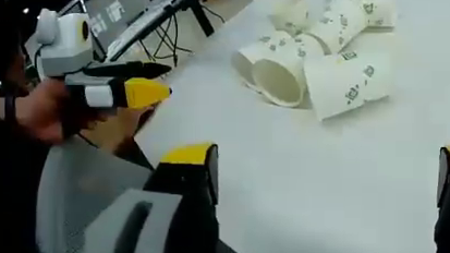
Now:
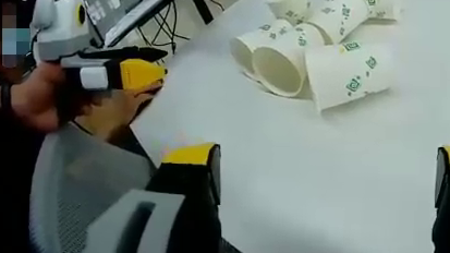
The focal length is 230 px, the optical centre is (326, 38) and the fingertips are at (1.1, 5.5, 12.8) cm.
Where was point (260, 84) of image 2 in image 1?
[262, 95]
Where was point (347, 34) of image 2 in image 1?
[345, 43]
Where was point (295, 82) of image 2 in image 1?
[296, 92]
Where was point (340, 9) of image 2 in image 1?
[338, 19]
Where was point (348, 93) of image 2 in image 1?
[347, 102]
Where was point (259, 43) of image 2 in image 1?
[260, 55]
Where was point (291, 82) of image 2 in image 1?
[291, 92]
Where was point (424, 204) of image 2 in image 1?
[425, 205]
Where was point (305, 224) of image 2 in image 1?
[307, 228]
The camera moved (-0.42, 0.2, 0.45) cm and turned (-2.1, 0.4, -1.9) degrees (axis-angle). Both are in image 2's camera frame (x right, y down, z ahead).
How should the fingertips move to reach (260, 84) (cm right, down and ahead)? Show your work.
Same point in image 1: (262, 95)
Lens distortion: small
Corrected for the turn = (262, 95) rotated by (2.1, -0.4, 1.9) degrees = (259, 84)
Parallax in x = 259 - 260 = -1 px, too small to triangulate
Estimated depth ≈ 32.2 cm
Right of the camera ≈ -9.6 cm
Down from the camera ≈ 6.7 cm
Offset = (right, down, depth) - fingertips = (-9.6, 6.7, 32.2) - (1.1, 5.5, 12.8) = (-10.7, 1.2, 19.4) cm
Between the fingers? no
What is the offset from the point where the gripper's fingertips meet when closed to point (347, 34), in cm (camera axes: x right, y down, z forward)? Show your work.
Same point in image 1: (345, 43)
Lens distortion: small
Corrected for the turn = (345, 43) rotated by (2.1, -0.4, 1.9) degrees = (343, 35)
Parallax in x = 343 - 347 = -4 px, too small to triangulate
Estimated depth ≈ 34.1 cm
Right of the camera = (x - centre x) × depth / focal length = (347 - 326) × 34.1 / 230 = 3.1 cm
Down from the camera = (y - centre y) × depth / focal length = (34 - 38) × 34.1 / 230 = -0.6 cm
Offset = (right, down, depth) - fingertips = (3.1, -0.6, 34.1) - (1.1, 5.5, 12.8) = (2.0, -6.1, 21.3) cm
Between the fingers? no
